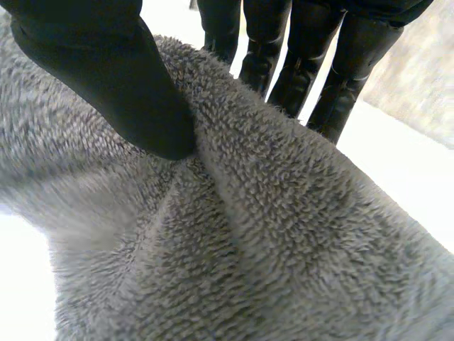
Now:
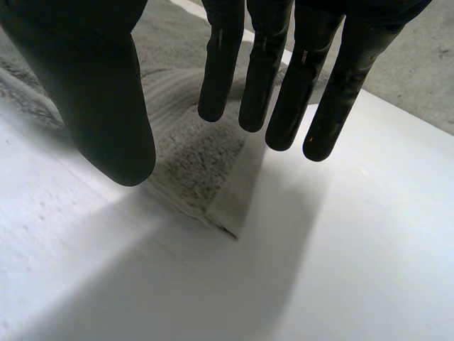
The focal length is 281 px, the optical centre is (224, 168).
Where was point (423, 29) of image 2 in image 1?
out of view
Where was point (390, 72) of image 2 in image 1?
out of view
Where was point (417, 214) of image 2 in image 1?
out of view
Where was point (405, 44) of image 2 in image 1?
out of view
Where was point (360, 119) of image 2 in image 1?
out of view
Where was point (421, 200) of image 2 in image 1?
out of view
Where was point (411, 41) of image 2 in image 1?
out of view
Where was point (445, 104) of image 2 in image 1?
out of view
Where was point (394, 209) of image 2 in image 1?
out of view
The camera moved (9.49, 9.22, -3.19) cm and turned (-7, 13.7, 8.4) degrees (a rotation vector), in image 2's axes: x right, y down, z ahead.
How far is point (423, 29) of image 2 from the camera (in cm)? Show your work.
In image 1: out of view, so can't triangulate
Estimated depth ≈ 46.2 cm
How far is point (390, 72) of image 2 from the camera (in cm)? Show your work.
In image 1: out of view, so can't triangulate
Estimated depth ≈ 50.7 cm
